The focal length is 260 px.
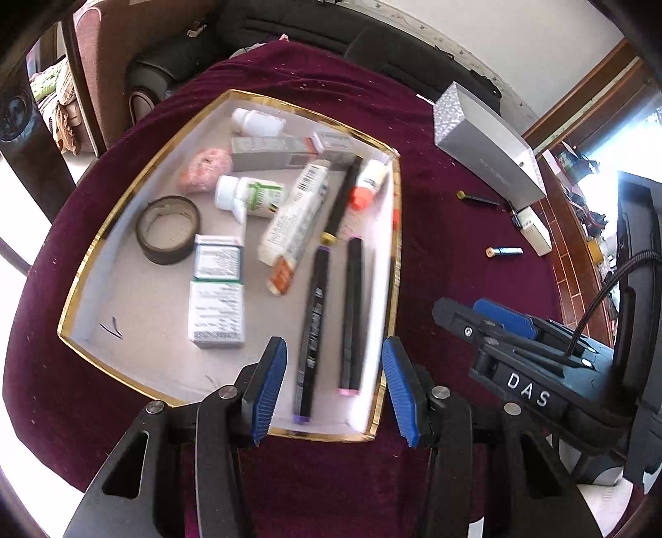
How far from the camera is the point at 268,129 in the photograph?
0.231 m

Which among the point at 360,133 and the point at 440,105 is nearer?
the point at 360,133

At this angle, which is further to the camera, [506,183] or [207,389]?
[506,183]

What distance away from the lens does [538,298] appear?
396mm

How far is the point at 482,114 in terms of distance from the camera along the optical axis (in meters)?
0.444

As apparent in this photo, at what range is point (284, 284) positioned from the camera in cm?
19.5

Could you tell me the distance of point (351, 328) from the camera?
204 mm

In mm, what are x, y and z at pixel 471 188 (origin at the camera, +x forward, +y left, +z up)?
(418, -270, 177)

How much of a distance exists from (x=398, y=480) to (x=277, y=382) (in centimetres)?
18.4

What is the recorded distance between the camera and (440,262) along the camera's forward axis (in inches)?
11.63

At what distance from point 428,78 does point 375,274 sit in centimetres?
144.1

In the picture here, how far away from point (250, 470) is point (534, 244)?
66.6 cm

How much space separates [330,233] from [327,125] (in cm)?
14.8

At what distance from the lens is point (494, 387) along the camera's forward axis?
0.079 m

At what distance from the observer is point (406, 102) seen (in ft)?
1.540

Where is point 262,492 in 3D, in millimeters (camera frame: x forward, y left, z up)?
(134, 51, -158)

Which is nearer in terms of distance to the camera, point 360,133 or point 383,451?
point 383,451
